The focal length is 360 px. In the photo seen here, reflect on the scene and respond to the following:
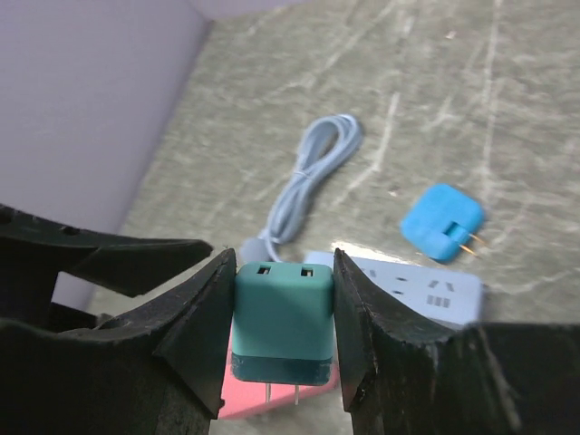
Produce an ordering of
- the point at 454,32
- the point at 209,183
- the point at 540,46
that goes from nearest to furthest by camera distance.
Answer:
the point at 540,46 < the point at 454,32 < the point at 209,183

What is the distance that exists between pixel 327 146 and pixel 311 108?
0.076m

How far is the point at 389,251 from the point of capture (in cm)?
36.6

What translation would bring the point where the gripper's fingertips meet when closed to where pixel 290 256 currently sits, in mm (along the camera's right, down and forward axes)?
(-2, 32, 285)

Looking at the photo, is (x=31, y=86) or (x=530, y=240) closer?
(x=530, y=240)

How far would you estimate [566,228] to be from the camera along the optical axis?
287 millimetres

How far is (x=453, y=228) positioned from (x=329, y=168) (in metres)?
0.162

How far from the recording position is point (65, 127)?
62.1cm

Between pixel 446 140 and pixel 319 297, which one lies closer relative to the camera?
pixel 319 297

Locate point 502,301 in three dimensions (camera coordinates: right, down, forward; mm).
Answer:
(173, 72, 297)

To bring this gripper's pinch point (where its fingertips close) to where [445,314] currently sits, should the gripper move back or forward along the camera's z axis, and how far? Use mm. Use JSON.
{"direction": "forward", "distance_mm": 138}

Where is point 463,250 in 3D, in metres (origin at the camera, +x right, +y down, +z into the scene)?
(0.153, 0.032, 0.326)

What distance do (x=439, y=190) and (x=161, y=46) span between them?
64.3 centimetres

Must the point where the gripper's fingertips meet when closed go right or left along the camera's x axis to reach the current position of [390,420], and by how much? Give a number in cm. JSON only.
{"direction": "right", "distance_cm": 2.3}

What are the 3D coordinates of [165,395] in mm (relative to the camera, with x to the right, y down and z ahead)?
(-26, 36, 71)

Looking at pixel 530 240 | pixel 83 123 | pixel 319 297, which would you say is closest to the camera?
pixel 319 297

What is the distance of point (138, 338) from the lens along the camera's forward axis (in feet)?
0.198

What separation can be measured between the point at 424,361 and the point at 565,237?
31.4cm

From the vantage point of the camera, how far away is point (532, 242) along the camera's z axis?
29.8cm

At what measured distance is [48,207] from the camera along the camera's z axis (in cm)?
62.7

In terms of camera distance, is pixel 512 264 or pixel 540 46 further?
pixel 540 46

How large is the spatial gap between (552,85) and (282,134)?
316 millimetres

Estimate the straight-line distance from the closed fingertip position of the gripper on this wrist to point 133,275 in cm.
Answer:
12.9

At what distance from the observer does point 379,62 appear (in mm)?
451

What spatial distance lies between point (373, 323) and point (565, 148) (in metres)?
0.327

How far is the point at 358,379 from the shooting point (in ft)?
0.280

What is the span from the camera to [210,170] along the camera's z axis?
57.9 centimetres
